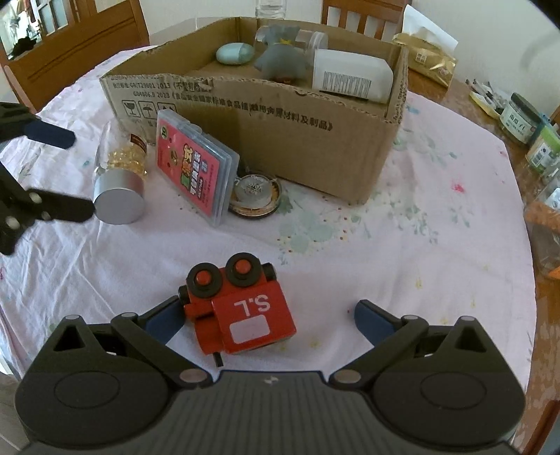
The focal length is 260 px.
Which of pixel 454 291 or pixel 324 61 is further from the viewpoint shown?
pixel 324 61

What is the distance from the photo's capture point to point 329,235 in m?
0.18

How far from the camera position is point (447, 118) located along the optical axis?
0.900 feet

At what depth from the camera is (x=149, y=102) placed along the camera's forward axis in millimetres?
172

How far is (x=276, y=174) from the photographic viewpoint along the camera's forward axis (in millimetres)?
190

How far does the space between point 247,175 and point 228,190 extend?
0.129 feet

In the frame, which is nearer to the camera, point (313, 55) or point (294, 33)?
point (294, 33)

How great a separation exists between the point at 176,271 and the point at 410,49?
51.4cm

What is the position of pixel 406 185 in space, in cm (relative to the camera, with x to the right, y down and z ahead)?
(11.6, -4.8, 20.2)

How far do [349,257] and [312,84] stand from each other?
19.2 centimetres

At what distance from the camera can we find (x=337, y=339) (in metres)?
0.14

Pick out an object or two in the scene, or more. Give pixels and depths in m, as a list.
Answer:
- red toy truck (238, 308): 0.122 m
- round tin (255, 195): 0.179 m
- grey soft toy (283, 59): 0.228 m
- white box (350, 77): 0.217 m
- pink card case (196, 168): 0.160 m
- cardboard box (280, 118): 0.146 m

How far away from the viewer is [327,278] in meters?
0.16

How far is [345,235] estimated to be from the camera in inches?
6.94

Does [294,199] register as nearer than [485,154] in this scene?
Yes

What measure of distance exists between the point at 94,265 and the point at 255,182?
0.14 metres

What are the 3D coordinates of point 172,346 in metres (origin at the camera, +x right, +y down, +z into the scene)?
(-0.059, 0.062, 0.136)

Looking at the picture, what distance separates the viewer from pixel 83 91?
0.30 m
